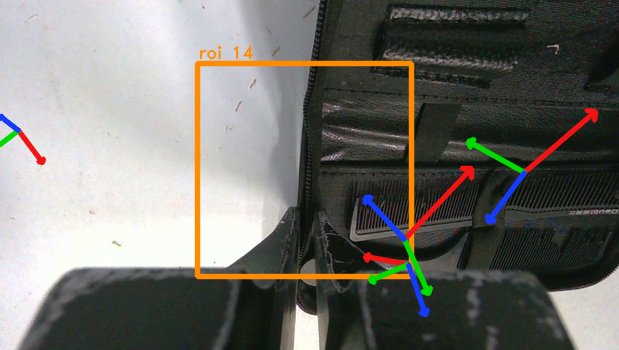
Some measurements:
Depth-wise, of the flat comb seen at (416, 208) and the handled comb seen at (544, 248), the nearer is the flat comb.
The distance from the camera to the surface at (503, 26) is 4.9 inches.
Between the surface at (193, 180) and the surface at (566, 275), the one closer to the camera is the surface at (193, 180).
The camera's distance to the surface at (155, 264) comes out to 6.0 inches.
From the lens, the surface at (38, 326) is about 1.2 inches away.
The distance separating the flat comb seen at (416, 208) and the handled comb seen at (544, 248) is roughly 3.8 inches.
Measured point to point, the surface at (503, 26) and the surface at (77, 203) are 7.5 inches apart.
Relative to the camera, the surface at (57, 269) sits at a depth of 5.7 inches.
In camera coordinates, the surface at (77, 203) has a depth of 5.2 inches.
